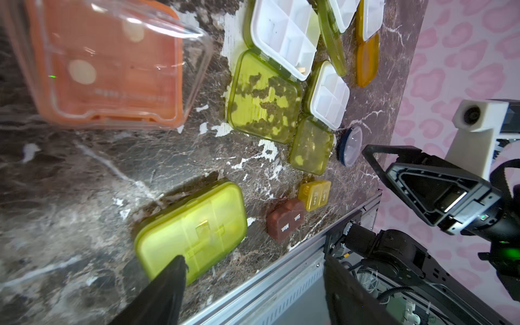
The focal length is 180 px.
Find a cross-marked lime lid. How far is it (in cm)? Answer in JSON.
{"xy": [264, 104], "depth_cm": 19.9}
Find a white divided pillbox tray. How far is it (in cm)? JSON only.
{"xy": [284, 20], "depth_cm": 16.9}
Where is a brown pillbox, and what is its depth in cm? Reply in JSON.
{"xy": [286, 218], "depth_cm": 24.4}
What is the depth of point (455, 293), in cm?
32.3
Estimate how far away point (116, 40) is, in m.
0.101
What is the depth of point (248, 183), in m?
0.213
